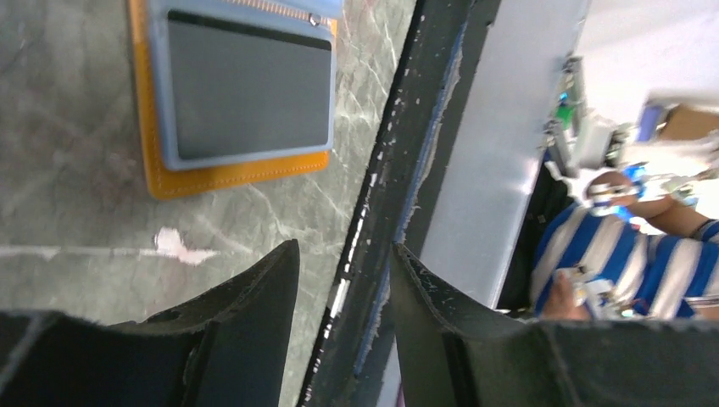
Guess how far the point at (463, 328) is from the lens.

About 6.8 cm.

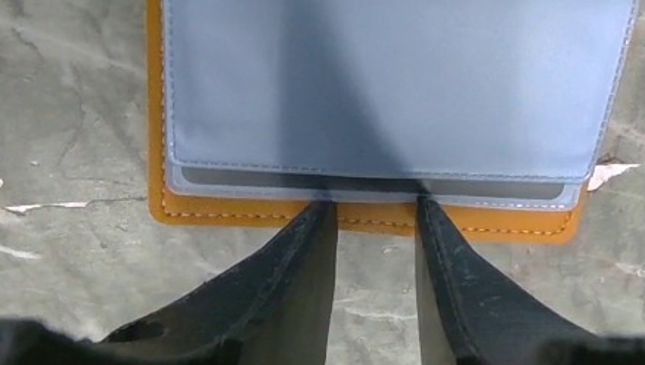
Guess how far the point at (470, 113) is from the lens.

About 12.8 cm.

